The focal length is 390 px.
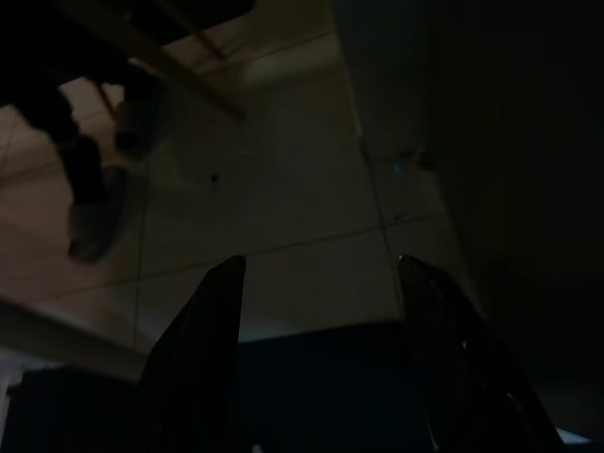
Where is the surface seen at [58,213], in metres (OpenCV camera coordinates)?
(-0.608, -0.029, 0.940)

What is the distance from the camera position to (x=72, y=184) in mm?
835

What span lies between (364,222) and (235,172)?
1.042 feet

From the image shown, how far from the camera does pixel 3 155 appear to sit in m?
1.09

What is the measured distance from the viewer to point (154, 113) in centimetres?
96.4

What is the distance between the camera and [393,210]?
27.41 inches

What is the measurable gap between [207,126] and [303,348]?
22.15 inches

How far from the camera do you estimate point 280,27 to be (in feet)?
3.14

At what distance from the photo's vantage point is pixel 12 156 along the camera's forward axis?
3.511 feet

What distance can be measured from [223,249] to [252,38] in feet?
1.82

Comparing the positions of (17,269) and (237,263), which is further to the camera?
(17,269)

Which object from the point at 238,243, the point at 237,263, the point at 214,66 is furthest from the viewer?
the point at 214,66

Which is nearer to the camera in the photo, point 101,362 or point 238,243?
point 101,362

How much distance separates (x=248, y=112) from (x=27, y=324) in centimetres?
66.1

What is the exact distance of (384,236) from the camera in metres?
0.68

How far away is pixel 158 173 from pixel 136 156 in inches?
3.51

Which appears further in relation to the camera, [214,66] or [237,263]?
[214,66]

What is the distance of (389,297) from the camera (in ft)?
2.08

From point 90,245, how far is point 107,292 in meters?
0.12

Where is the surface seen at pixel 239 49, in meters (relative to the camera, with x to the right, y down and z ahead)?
(-0.168, -0.444, 0.968)

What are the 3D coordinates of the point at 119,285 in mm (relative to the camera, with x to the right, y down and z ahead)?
(-398, 128, 820)

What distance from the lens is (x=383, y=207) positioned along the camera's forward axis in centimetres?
70.5

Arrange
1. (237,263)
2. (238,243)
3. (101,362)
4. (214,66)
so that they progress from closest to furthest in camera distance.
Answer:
(237,263) < (101,362) < (238,243) < (214,66)
